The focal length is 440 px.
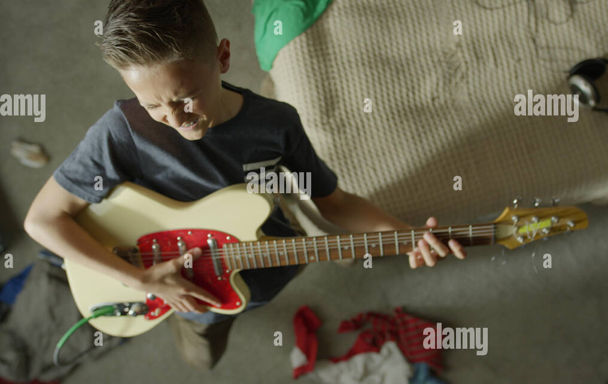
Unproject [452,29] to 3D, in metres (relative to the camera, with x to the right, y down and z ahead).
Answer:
(0.39, -0.43, 1.23)

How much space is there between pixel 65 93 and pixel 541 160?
4.25ft

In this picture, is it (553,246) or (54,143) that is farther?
(553,246)

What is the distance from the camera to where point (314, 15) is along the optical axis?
3.79 feet

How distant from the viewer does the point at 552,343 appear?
151cm

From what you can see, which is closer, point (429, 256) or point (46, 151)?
point (429, 256)

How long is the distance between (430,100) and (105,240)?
2.91ft

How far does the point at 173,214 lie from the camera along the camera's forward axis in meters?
0.87

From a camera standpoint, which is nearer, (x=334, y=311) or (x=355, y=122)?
(x=355, y=122)

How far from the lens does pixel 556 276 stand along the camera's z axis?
1548 millimetres

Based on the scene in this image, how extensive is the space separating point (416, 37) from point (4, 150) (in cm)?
133

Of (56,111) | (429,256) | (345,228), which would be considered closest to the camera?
(429,256)

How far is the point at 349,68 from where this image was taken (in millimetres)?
1173

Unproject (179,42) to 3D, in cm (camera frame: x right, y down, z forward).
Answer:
(-17, -21, 61)

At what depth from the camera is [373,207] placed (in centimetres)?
99

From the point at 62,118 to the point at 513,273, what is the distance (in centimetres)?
151

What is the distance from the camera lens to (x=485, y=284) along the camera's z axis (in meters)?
1.55

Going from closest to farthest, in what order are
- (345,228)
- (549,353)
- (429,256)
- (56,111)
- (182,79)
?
(182,79) → (429,256) → (345,228) → (56,111) → (549,353)

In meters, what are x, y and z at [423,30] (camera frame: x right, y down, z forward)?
(0.32, -0.43, 1.22)

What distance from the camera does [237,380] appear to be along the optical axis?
1407 millimetres

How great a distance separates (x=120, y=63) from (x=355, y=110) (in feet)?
2.25

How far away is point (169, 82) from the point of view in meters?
0.63

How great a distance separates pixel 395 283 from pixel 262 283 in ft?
2.20
